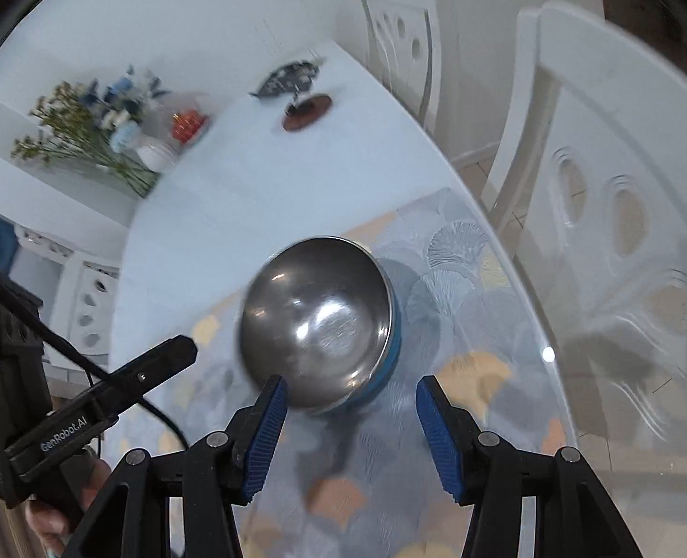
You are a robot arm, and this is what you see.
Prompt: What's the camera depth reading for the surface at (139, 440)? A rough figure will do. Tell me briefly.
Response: Around 33 cm.

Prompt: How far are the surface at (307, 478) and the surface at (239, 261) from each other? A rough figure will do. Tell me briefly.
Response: Close to 26 cm.

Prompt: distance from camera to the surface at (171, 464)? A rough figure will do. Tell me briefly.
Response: 6 cm or so.

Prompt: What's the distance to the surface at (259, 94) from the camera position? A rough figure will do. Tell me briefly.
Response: The surface at (259, 94) sits about 55 cm away.

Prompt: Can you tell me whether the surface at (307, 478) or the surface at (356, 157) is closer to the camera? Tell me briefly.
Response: The surface at (307, 478), I think.

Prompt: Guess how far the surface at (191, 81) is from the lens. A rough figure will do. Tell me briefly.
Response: The surface at (191, 81) sits about 59 cm away.

